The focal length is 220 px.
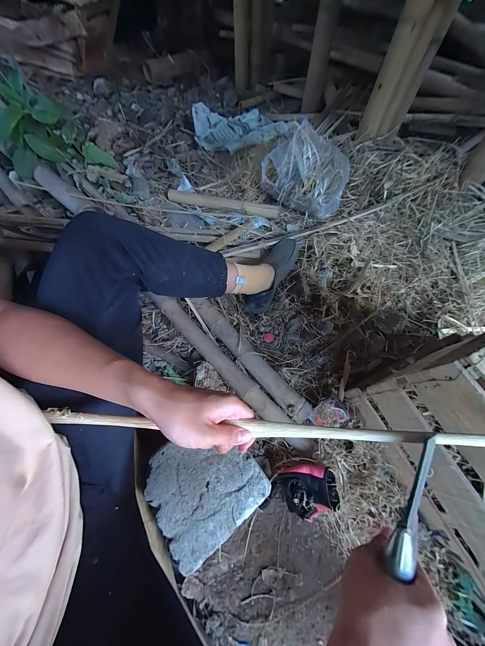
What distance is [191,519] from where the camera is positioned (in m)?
0.381

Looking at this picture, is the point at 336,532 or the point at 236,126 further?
the point at 236,126

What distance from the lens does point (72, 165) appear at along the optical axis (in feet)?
2.528

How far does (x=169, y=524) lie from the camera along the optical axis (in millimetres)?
379

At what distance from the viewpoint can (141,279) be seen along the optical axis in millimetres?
401

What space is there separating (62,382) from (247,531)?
47.1cm

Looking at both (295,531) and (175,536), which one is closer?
(175,536)

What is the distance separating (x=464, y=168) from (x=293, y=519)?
124.3cm

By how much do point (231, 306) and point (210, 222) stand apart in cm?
37.0

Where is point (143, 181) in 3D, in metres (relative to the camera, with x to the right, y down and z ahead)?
(-0.426, -0.607, 0.928)

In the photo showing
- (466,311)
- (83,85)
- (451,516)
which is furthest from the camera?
(83,85)

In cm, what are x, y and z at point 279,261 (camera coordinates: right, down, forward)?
(11.5, -19.1, 66.7)

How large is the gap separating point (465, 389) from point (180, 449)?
18.02 inches

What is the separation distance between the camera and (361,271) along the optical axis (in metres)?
0.722

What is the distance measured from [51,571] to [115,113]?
1701 millimetres

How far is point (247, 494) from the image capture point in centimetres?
39.9

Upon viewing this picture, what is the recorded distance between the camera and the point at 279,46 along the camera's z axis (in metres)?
1.263

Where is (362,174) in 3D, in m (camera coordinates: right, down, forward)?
(0.471, -0.580, 0.844)

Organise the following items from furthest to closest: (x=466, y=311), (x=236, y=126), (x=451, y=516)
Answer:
(x=236, y=126)
(x=466, y=311)
(x=451, y=516)

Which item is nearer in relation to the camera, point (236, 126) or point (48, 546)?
point (48, 546)

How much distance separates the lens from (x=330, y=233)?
28.40 inches

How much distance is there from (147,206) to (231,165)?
44.0 cm

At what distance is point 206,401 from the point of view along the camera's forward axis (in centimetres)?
23.7
